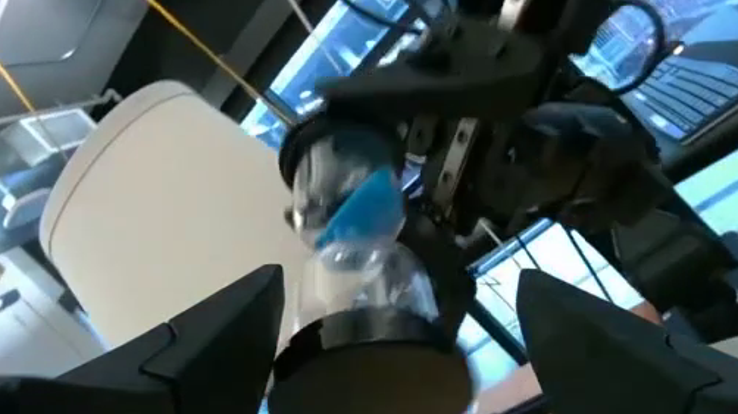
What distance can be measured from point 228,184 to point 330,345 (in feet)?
0.871

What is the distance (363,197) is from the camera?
14.1 cm

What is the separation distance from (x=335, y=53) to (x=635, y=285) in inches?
116.35

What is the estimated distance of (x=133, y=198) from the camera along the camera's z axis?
0.325 meters

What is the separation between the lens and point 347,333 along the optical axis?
90mm

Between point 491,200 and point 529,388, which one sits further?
point 529,388

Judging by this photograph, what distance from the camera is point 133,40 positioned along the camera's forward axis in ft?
10.721

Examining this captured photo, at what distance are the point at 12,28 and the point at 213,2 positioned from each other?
3.776 feet

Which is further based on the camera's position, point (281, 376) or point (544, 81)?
point (544, 81)

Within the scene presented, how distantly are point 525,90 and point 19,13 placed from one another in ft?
10.205

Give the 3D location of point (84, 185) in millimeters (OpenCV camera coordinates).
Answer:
(-200, -15, 326)

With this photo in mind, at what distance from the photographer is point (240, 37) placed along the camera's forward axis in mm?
3138

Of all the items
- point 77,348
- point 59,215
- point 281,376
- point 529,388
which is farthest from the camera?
point 77,348

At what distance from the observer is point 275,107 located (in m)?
3.305

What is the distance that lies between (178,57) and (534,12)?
3.508 m

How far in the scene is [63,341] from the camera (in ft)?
12.145

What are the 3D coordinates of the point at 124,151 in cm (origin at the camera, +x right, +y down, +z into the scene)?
(-16.9, -3.8, 32.2)

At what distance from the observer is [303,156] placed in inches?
6.32

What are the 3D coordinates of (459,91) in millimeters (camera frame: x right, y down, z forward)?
(31, -40, 165)

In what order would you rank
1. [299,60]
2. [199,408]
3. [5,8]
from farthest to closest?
1. [299,60]
2. [5,8]
3. [199,408]

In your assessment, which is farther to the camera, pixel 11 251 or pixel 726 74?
pixel 11 251

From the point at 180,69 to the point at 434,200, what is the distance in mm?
3484

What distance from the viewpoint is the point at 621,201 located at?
280 millimetres
